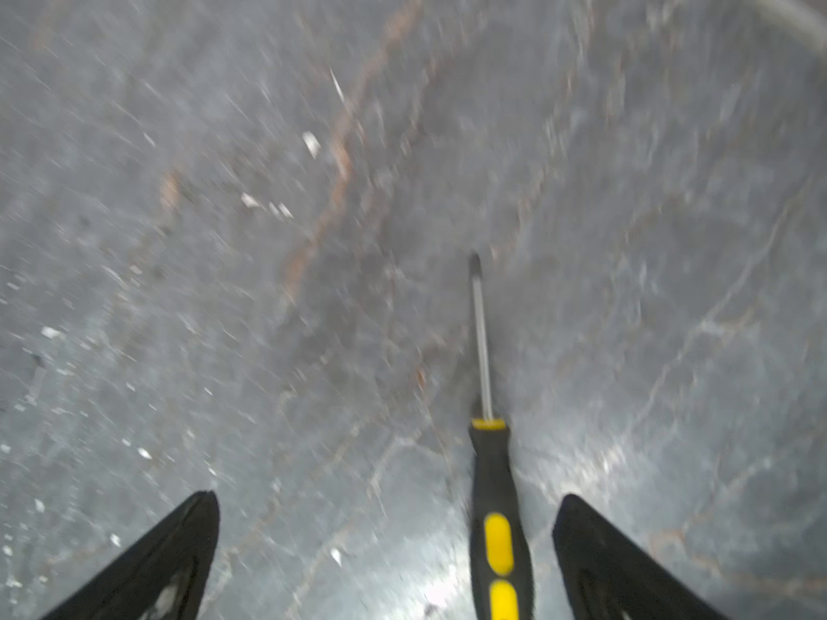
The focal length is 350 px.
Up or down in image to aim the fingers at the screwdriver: down
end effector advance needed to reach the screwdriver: 23 mm
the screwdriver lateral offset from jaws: right: 44 mm
